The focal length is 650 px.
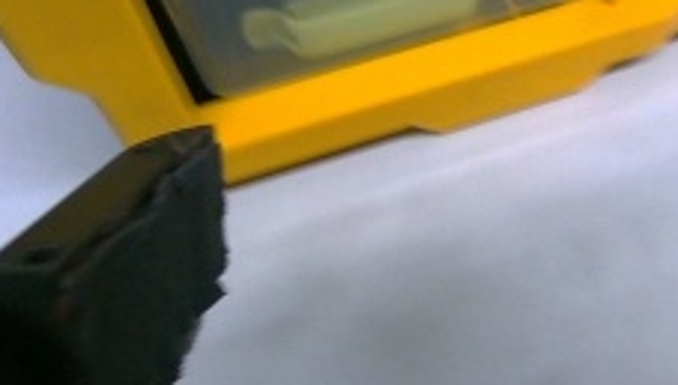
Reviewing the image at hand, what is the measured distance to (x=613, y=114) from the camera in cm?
18.2

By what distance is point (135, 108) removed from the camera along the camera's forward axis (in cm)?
14.7

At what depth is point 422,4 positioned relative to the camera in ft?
0.526

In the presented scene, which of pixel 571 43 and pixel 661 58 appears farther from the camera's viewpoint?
pixel 661 58

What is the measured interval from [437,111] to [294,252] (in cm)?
5.4

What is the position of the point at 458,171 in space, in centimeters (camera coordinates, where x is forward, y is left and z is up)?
(17.9, -3.4, 0.6)

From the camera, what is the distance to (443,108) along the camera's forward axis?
0.176m

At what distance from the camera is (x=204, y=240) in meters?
0.090

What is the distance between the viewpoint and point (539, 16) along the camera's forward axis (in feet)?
0.570

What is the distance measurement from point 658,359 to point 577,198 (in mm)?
46

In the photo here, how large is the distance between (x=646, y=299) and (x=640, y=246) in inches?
0.58

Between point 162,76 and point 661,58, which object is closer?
point 162,76

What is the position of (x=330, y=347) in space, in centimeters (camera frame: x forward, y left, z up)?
(15.8, 0.1, -3.7)

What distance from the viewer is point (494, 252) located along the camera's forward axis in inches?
6.50

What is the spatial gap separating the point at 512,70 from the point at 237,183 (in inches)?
3.24

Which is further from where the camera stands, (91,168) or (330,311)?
(91,168)

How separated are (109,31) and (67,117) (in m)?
0.088

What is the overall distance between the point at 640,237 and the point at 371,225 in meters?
0.071

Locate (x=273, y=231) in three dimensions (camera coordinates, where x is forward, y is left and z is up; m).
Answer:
(0.177, 0.016, -0.010)

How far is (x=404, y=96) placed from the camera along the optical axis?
168mm

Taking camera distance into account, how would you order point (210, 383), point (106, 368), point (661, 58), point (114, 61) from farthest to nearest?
point (661, 58), point (210, 383), point (114, 61), point (106, 368)

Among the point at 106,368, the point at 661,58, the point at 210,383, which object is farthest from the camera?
the point at 661,58

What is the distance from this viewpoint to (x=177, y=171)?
0.278 feet
